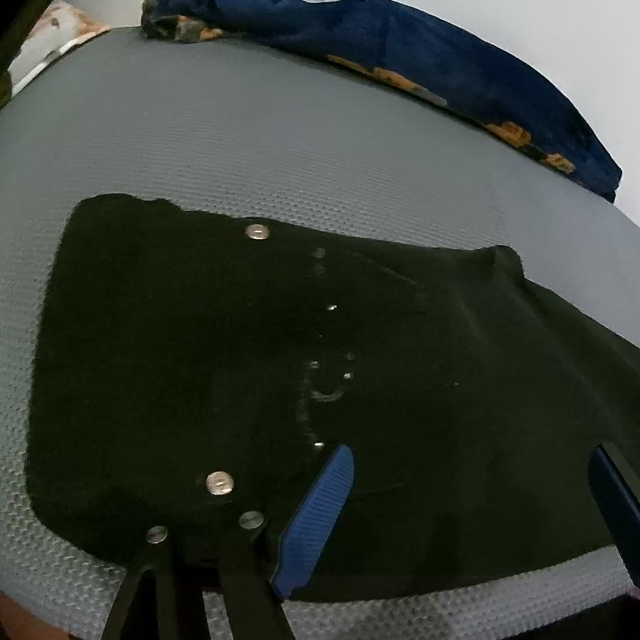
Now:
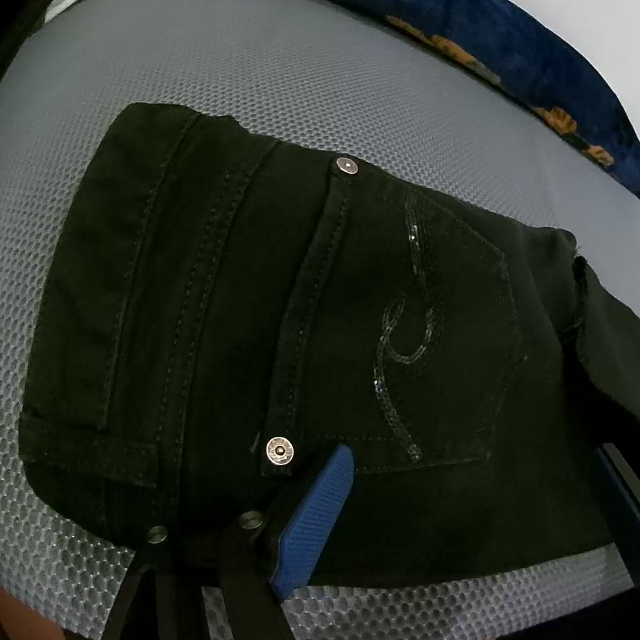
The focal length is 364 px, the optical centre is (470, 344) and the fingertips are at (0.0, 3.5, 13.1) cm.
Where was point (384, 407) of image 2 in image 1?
[311, 442]
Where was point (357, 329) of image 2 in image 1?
[279, 375]
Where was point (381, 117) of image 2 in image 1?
[320, 161]
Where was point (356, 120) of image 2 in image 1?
[294, 169]
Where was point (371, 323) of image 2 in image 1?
[292, 368]
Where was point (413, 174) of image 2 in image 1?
[347, 215]
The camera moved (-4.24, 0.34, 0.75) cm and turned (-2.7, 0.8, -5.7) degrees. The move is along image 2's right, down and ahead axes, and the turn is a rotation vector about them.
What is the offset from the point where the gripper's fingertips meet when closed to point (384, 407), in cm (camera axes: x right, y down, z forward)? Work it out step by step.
In image 1: (311, 442)
Lens distortion: too large to triangulate
Depth by eye ≈ 14.6 cm
Right of the camera ≈ -3.6 cm
Down from the camera ≈ 2.6 cm
Offset = (right, down, depth) − fingertips = (-3.6, 2.6, 14.6) − (0.0, 3.5, 13.1) = (-3.6, -0.9, 1.5) cm
Is that point where the fingertips would close? no
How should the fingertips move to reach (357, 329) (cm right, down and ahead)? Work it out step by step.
In image 1: (279, 375)
Lens distortion: too large to triangulate
Depth by eye ≈ 14.7 cm
Right of the camera = (x − centre x) × depth / focal length = (357 − 470) × 14.7 / 364 = -4.6 cm
Down from the camera = (y − centre y) × depth / focal length = (329 − 344) × 14.7 / 364 = -0.6 cm
Offset = (right, down, depth) − fingertips = (-4.6, -0.6, 14.7) − (0.0, 3.5, 13.1) = (-4.6, -4.1, 1.6) cm
Is that point where the fingertips would close? no
